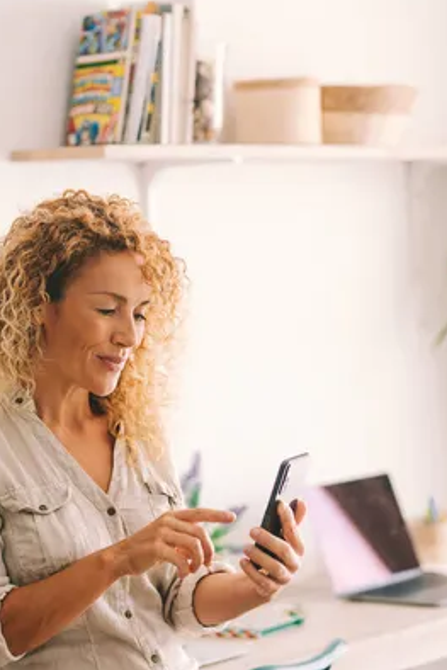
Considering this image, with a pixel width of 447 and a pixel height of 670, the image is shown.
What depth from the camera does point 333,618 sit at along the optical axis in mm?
2874

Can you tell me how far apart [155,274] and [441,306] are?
184cm

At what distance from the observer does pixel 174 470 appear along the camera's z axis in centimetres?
208

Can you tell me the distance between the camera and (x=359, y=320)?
3498 millimetres

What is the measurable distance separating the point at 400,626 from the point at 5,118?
109 cm

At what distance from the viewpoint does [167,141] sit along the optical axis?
9.04 feet

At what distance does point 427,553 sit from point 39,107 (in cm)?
123

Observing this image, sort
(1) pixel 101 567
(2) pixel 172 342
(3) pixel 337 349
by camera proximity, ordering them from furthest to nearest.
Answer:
(3) pixel 337 349
(2) pixel 172 342
(1) pixel 101 567

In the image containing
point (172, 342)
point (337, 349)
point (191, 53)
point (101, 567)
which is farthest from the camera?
point (337, 349)

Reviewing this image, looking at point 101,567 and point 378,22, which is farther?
point 378,22

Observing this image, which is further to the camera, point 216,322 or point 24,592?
point 216,322

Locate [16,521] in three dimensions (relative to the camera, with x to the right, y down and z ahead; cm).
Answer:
(-24, 21, 187)

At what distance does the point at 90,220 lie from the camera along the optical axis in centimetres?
197

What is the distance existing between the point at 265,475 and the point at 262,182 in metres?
0.58

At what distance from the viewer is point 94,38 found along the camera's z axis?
2780 millimetres

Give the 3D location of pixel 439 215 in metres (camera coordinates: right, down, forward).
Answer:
(0.50, -0.28, 3.75)

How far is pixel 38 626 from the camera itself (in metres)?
1.80

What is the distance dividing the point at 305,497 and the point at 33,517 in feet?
4.30

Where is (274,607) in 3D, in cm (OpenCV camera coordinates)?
(9, 49, 289)

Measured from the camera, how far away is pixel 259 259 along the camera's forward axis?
324 cm

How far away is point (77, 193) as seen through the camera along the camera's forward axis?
2.06 metres

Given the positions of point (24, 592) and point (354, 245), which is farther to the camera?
point (354, 245)

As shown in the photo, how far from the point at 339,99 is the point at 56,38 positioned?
23.1 inches
